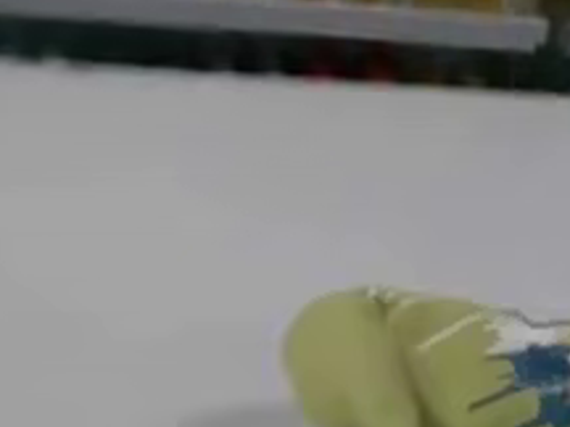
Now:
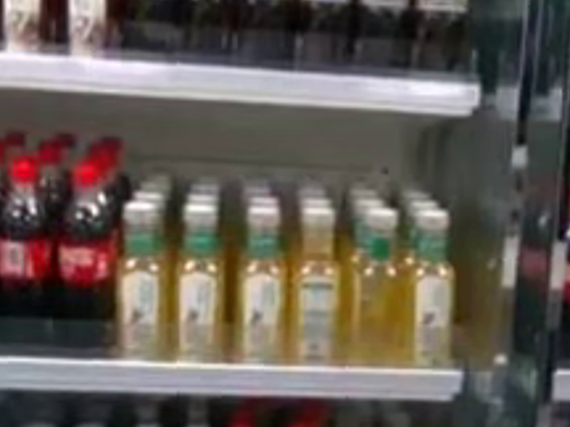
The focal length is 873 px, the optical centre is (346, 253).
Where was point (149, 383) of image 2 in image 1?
[227, 19]
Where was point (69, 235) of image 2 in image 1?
out of view
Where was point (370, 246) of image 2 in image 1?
out of view
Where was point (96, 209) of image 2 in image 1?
out of view
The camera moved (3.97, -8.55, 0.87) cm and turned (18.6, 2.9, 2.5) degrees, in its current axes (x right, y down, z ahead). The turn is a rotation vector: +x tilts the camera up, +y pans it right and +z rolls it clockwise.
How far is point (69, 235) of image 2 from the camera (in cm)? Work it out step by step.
Match in image 1: out of view, so can't triangulate
Depth by eye ≈ 103.1 cm
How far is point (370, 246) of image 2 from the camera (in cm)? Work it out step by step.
Match in image 1: out of view, so can't triangulate
Depth by eye ≈ 109.3 cm
